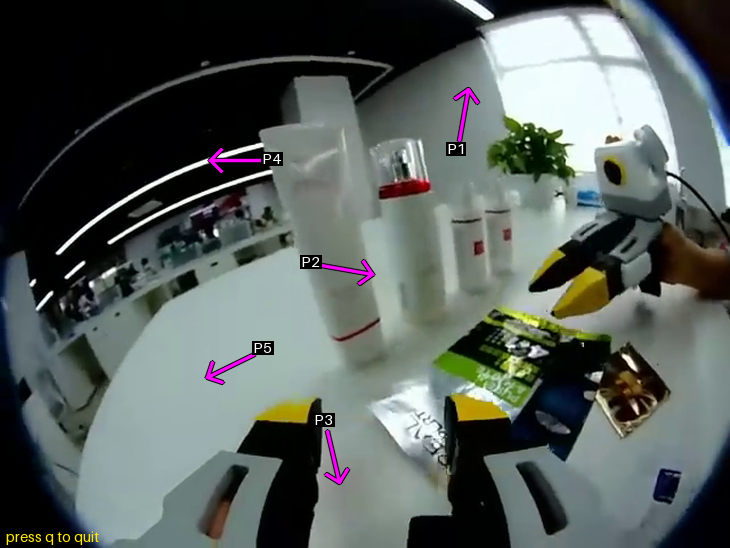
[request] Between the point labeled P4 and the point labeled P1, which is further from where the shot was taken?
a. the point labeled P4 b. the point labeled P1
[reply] a
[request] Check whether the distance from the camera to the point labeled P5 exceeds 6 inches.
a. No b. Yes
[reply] b
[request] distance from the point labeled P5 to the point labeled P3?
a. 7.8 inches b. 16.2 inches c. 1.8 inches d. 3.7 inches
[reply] a
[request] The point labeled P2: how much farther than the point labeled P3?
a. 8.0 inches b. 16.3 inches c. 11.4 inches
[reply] c
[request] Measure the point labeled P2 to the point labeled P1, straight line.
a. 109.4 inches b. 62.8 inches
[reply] a
